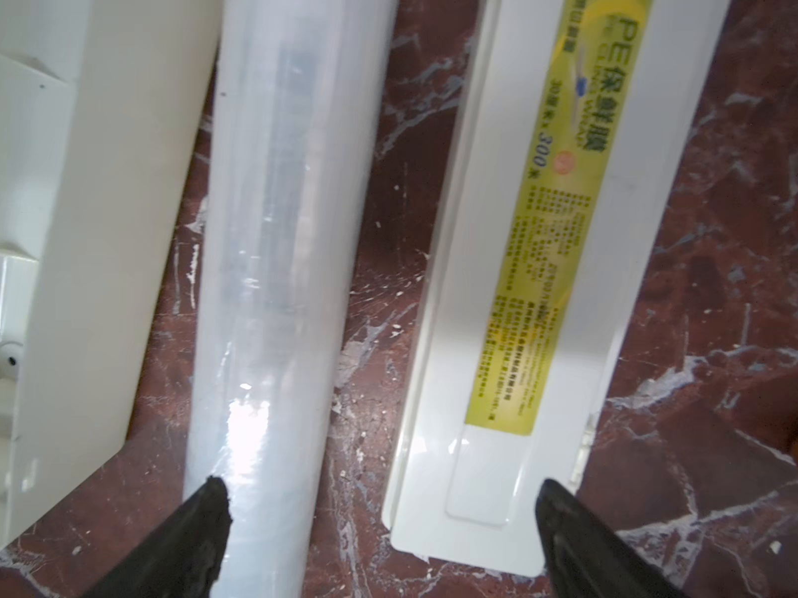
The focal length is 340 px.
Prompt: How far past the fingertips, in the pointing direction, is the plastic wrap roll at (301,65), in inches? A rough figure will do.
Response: 3

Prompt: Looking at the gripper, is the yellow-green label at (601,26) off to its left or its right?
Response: right

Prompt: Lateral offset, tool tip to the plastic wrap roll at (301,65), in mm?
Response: 29 to the left

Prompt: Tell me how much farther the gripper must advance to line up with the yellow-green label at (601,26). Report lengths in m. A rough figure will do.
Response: 0.09

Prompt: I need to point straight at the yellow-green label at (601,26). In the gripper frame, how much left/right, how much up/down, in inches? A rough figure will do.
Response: 3 to the right, 5 up

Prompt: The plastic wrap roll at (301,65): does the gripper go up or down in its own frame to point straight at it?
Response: up

